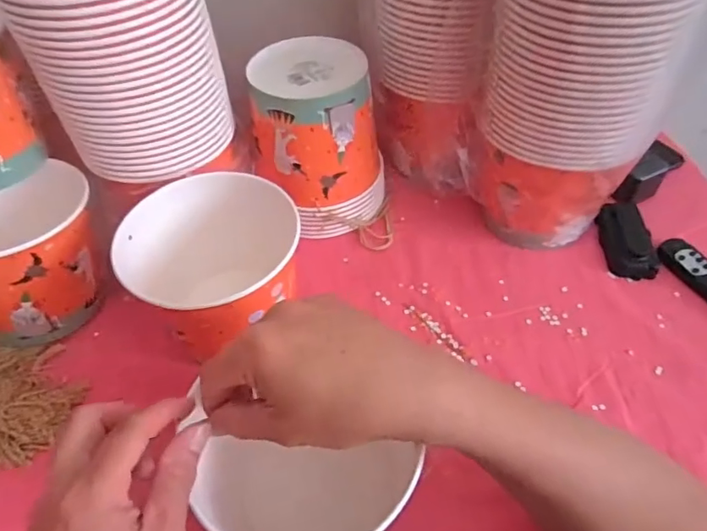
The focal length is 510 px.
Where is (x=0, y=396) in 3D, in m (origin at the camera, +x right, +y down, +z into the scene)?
(-0.334, 0.124, 0.482)

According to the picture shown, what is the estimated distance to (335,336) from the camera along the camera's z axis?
0.274m

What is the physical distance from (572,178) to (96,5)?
0.466 m

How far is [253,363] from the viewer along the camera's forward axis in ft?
0.885

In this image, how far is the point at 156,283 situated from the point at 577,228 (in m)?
0.452

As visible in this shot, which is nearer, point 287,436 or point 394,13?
point 287,436

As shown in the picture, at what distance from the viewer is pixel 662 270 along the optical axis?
57.4 centimetres

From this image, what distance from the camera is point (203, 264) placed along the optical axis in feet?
1.743

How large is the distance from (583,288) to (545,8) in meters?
0.299

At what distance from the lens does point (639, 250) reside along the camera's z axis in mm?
582

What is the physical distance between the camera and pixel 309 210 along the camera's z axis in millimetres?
594

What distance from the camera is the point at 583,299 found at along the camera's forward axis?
560mm

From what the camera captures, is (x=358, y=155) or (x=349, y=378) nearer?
(x=349, y=378)

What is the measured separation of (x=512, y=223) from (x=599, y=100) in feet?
0.618

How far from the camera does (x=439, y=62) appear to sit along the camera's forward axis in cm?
53.3

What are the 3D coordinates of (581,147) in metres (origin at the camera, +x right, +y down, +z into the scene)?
(0.207, -0.107, 0.463)

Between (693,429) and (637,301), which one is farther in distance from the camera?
(637,301)

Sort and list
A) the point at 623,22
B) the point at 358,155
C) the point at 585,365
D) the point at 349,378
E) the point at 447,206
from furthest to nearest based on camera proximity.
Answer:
the point at 447,206
the point at 358,155
the point at 585,365
the point at 623,22
the point at 349,378

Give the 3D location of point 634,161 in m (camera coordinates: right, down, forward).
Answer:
(0.280, -0.103, 0.508)

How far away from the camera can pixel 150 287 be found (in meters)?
0.500

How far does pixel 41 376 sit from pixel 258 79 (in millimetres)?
378

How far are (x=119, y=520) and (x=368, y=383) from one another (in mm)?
144

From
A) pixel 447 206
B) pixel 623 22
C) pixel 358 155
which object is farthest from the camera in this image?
pixel 447 206
